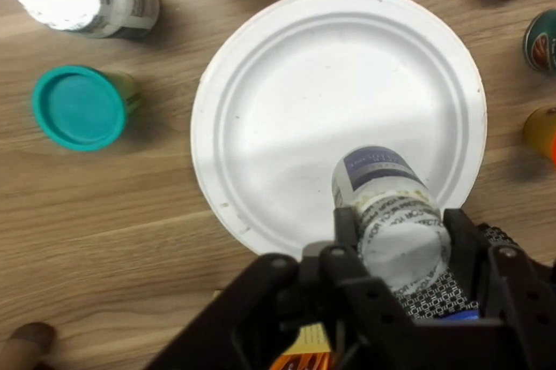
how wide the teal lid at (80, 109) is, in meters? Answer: approximately 0.050 m
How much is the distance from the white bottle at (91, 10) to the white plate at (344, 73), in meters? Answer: approximately 0.161 m
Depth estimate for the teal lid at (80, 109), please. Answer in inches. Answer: approximately 9.3 in
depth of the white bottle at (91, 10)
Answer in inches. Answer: approximately 7.5 in
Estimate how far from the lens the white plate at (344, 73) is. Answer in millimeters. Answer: approximately 291 mm
